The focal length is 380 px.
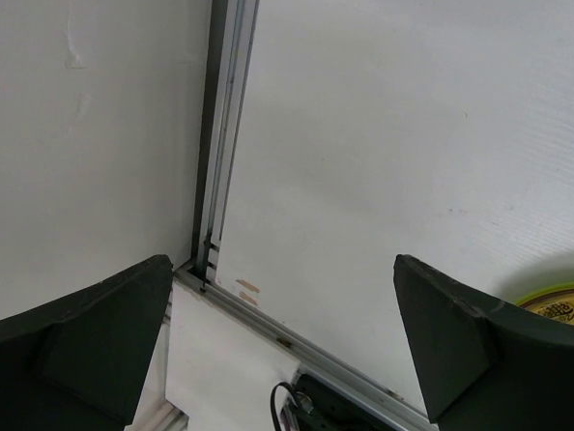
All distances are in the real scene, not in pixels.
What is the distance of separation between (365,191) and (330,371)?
0.226 meters

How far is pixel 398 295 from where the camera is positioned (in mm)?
140

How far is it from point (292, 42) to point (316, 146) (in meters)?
0.083

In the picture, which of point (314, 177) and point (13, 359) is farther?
point (314, 177)

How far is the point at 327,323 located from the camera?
0.391m

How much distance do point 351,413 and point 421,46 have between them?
377mm

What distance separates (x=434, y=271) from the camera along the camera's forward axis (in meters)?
0.118

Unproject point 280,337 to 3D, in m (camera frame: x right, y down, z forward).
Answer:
(-0.007, 0.143, 0.440)

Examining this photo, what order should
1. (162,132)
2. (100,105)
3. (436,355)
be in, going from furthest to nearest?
(162,132), (100,105), (436,355)

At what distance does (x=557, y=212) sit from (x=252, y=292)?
300 millimetres

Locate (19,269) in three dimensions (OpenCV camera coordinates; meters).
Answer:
(-0.212, 0.043, 0.300)

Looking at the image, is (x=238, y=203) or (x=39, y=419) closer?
(x=39, y=419)

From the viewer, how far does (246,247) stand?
40.8 cm

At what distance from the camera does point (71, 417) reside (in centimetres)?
8.3

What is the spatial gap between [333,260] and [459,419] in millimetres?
269

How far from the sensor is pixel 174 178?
437 mm

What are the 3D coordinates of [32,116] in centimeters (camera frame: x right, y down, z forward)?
(-17.6, -6.8, 26.3)

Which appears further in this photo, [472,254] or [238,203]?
[238,203]

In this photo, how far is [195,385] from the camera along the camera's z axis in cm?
56.6

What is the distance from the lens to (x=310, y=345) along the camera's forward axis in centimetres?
41.7

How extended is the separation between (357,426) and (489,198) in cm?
29.2

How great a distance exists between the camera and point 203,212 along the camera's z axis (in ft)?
1.593

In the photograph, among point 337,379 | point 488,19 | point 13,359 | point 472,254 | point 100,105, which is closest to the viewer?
point 13,359
